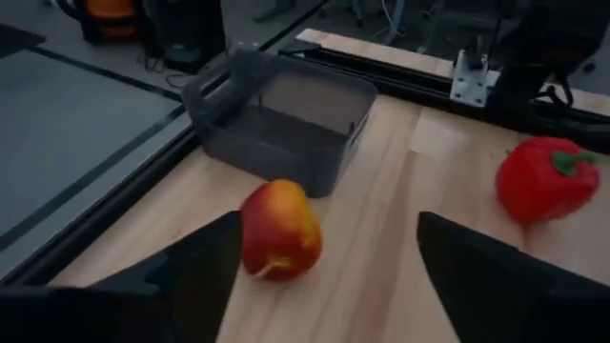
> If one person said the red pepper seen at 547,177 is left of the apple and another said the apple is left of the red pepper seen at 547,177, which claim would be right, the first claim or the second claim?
The second claim
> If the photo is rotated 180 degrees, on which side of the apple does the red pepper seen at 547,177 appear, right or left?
Left
